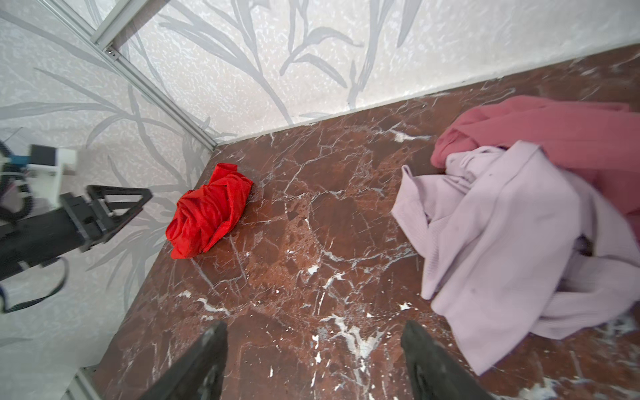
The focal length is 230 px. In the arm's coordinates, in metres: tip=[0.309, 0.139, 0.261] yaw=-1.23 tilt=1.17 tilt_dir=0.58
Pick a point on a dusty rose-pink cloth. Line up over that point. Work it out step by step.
Dusty rose-pink cloth: at (554, 127)
Where the gripper would land: (411, 361)
Gap right in the picture ≈ 0.211 m
Gap up in the picture ≈ 0.186 m
Picture right, in the arm's axes = (cos(yaw), sin(yaw)) = (cos(-1.23), sin(-1.23)) = (0.334, -0.942)
Picture up, in the arm's axes = (-sin(yaw), cos(yaw)) = (0.942, 0.334)
Move = gap right × picture right + gap up × picture up = 0.211 × (0.334, -0.942) + 0.186 × (0.942, 0.334) = (0.246, -0.137) m
Goal = tip + move = (0.309, 0.139) + (0.246, -0.137) = (0.555, 0.002) m
Distance to move = √(0.246² + (-0.137)²) = 0.282 m
Lined up before moving (within 0.02 m)? 0.282 ≥ 0.02, so no
